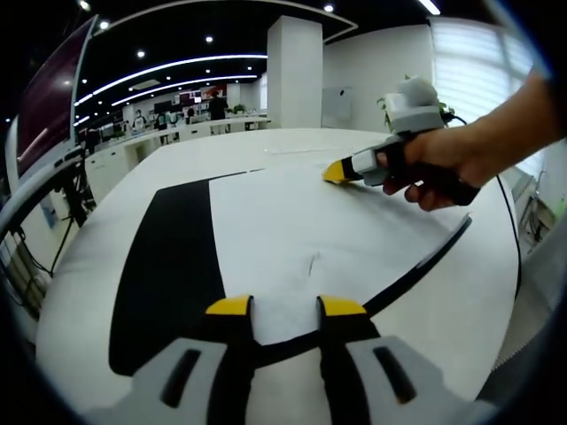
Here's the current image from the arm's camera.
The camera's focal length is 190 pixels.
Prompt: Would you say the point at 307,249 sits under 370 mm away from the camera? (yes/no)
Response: Yes.

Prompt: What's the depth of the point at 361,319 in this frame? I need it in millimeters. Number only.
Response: 76

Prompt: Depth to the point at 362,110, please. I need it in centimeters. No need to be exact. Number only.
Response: 260

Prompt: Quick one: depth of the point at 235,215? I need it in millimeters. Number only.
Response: 214

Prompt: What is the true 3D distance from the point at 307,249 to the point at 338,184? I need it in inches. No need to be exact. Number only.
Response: 6

